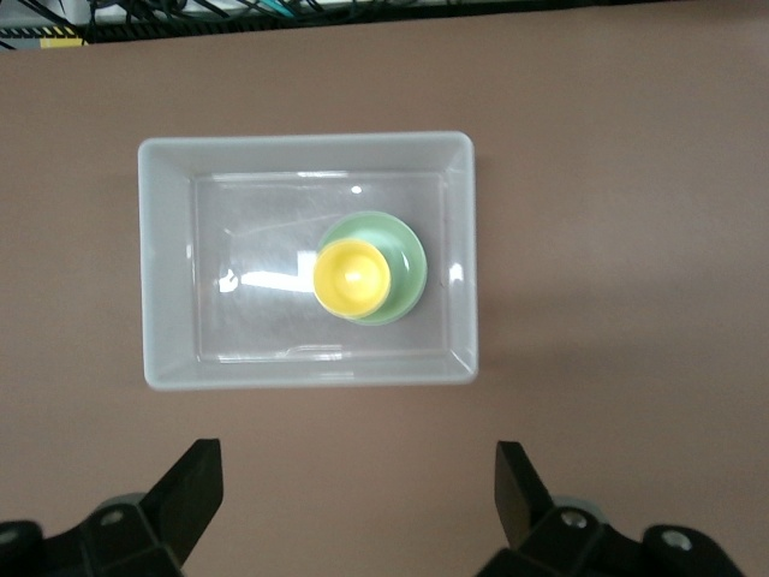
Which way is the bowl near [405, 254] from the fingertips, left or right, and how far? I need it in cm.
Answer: Right 3 cm
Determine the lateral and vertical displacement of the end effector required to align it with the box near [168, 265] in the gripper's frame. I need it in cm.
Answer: Left 22 cm / up 6 cm
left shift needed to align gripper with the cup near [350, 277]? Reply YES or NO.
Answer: YES
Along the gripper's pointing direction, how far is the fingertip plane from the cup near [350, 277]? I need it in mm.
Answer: About 312 mm
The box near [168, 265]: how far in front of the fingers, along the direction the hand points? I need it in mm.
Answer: About 331 mm
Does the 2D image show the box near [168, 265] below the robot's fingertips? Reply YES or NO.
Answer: NO
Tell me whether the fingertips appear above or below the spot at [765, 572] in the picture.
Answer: Above
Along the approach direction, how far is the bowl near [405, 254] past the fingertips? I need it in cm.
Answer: About 36 cm
